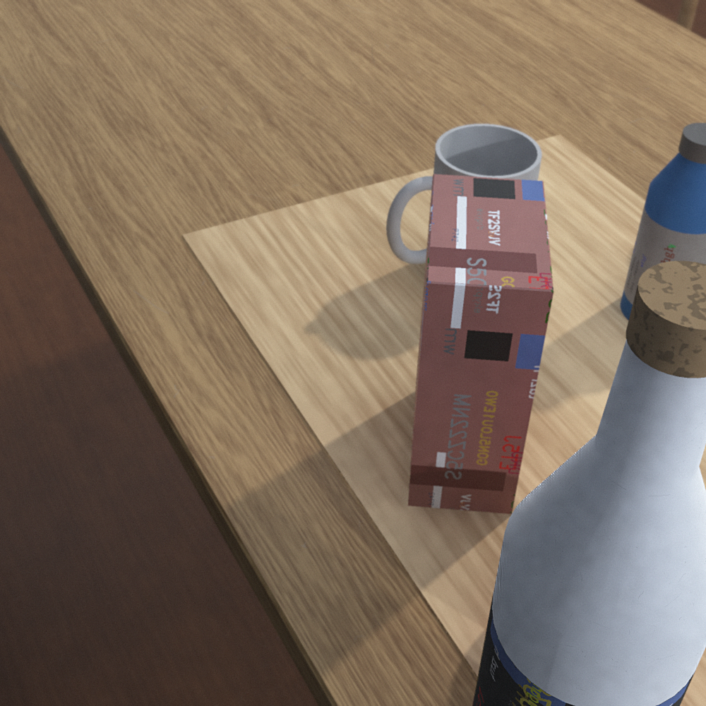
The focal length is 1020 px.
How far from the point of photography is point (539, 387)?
68.4 cm

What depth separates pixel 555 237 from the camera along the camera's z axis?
815 mm

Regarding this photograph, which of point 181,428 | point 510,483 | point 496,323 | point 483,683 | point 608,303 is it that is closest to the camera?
point 483,683

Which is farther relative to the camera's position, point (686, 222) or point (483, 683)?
point (686, 222)

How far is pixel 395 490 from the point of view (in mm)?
614

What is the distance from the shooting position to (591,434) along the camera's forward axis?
0.652 m

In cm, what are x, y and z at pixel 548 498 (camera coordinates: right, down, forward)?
(6.4, 4.8, 33.3)

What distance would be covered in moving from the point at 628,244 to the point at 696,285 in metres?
0.553

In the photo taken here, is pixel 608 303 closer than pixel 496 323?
No

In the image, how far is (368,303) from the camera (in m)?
0.748

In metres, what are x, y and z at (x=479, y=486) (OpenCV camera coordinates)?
(0.073, 0.077, 0.587)

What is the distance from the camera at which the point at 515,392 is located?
21.09 inches

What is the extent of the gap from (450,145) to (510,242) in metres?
0.233

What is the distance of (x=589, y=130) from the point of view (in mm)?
950

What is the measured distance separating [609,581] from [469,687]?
227 millimetres

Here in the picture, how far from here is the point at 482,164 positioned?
29.71 inches

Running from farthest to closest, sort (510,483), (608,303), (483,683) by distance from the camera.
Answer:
(608,303) > (510,483) > (483,683)

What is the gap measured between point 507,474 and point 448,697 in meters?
0.129

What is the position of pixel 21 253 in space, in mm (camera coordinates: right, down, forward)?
(-696, -210, 2133)

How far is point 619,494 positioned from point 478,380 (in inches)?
8.97

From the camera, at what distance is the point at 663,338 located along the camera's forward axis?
0.882 ft

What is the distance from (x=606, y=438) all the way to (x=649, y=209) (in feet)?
1.368

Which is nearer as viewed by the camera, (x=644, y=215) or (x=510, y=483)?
(x=510, y=483)
